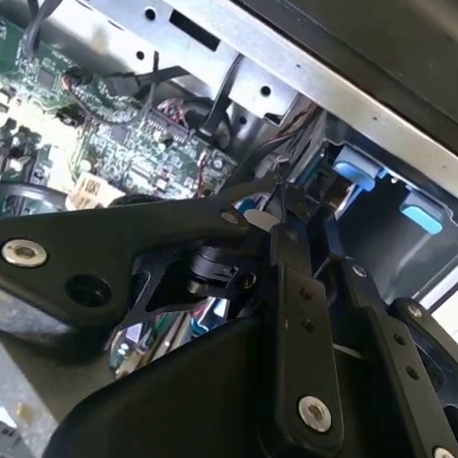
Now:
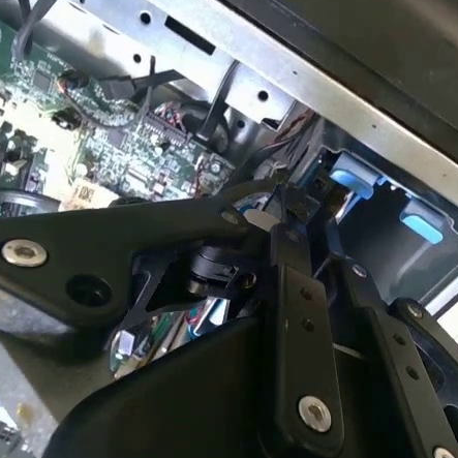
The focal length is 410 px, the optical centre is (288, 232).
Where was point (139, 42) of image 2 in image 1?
[143, 39]
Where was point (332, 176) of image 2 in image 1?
[334, 168]
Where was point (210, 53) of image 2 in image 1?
[214, 49]
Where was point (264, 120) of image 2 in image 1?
[266, 115]
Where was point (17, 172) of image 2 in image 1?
[21, 168]
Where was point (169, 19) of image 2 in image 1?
[174, 14]
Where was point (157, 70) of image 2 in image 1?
[161, 67]
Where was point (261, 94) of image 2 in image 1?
[263, 89]
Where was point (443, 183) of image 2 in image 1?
[442, 174]
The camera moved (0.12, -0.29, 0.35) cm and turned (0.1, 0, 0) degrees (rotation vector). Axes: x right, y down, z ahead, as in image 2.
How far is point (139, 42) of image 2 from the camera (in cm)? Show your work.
Same point in image 1: (143, 39)
Lens distortion: small
Without the rotation = (143, 39) rotated by (-0.1, 0, 0) degrees = (143, 40)
Shift in x = 143 - 139 = 4 px, too small to triangulate
Depth by eye: about 18.6 cm
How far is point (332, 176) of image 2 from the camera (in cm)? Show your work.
Same point in image 1: (334, 168)
Lens distortion: small
Without the rotation = (334, 168) rotated by (-0.1, 0, 0) degrees = (334, 169)
Shift in y = 169 - 176 = -7 px, too small to triangulate
Depth by eye: about 14.4 cm
